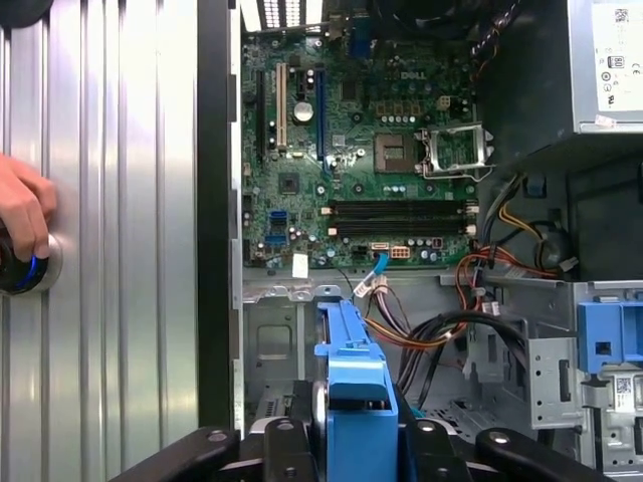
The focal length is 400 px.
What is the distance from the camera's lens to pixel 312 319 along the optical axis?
41.6 centimetres

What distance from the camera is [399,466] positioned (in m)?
0.113

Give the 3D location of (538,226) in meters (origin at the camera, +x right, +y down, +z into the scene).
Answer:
(0.235, -0.021, 0.428)

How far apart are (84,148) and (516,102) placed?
43.1cm

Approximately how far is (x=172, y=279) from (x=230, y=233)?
7.76 inches

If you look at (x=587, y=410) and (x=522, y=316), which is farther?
(x=522, y=316)

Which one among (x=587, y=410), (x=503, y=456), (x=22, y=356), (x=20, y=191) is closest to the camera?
(x=503, y=456)

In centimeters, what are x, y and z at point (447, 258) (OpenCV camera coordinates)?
(13.1, 1.3, 41.3)

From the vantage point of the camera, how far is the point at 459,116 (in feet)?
1.370

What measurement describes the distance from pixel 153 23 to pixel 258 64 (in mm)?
128

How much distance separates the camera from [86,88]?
420mm

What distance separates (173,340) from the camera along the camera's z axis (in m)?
0.413

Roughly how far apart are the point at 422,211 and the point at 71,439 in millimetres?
430

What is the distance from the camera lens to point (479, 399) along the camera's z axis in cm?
41.7

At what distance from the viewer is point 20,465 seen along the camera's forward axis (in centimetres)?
40.0

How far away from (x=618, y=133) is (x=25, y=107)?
54.7 centimetres

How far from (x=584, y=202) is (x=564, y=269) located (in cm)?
7.2

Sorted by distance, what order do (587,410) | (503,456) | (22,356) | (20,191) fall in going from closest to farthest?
(503,456), (587,410), (20,191), (22,356)

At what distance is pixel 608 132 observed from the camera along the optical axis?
27.8 centimetres

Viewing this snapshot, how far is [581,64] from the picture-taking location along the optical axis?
28.0cm

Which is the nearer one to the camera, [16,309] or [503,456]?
[503,456]

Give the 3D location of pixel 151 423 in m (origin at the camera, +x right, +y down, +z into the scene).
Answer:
(-0.177, 0.184, 0.409)

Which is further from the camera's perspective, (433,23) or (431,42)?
(431,42)
